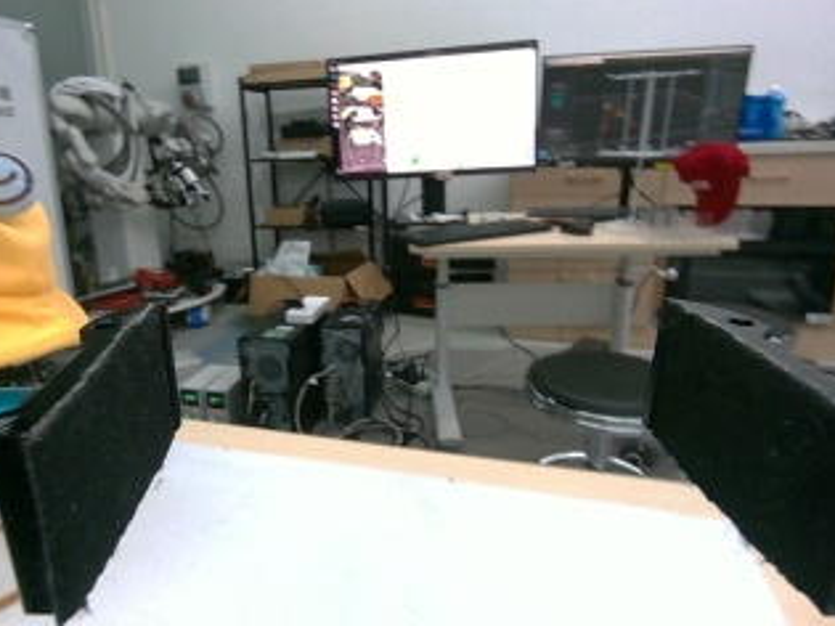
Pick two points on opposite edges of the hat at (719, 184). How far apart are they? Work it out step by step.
Real size: about 16.8 cm
Edges: (703, 145), (730, 208)
Size in pixels = sqrt((730 - 703)^2 + (208 - 145)^2) = 69 px
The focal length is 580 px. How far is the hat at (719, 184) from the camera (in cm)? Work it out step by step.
Depth = focal length * real size / size in pixels = 580 * 16.8 / 69 = 141.2 cm
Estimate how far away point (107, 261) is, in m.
3.057
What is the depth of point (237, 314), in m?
3.208
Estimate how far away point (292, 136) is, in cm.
330.4
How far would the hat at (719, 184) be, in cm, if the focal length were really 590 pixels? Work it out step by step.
Depth = focal length * real size / size in pixels = 590 * 16.8 / 69 = 143.7 cm
